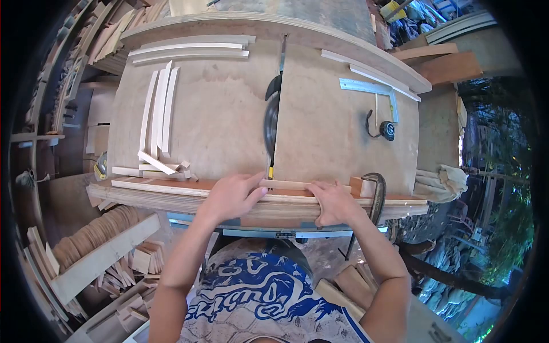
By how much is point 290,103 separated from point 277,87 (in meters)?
0.069

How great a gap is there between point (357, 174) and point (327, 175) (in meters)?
0.114

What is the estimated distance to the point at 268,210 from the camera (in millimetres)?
402

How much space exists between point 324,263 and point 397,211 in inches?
59.67

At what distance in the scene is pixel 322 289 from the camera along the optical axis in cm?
159.2

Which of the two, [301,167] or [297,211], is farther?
[301,167]

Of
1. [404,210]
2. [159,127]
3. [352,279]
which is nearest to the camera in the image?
[159,127]

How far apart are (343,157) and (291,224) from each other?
26.1 cm

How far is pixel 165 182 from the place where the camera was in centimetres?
42.1

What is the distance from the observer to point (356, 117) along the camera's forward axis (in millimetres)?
518

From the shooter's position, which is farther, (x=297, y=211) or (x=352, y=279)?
(x=352, y=279)

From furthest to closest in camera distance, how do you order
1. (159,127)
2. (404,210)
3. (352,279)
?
(352,279), (404,210), (159,127)

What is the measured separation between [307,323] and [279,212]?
0.836 feet

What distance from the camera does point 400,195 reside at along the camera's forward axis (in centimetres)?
59.9

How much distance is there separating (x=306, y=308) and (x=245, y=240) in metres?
0.414

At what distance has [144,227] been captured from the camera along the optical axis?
104.2cm

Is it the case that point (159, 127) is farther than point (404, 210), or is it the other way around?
point (404, 210)

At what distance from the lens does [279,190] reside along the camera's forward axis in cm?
48.0

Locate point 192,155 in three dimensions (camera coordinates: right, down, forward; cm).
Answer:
(-23.8, -6.8, 45.3)

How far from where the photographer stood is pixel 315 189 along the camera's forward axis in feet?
1.424

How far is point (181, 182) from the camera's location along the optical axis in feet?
1.445

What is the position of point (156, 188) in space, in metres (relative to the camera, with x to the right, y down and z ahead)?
(-0.296, 0.021, 0.361)

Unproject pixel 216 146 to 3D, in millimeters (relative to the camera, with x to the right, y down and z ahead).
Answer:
(-165, -93, 463)
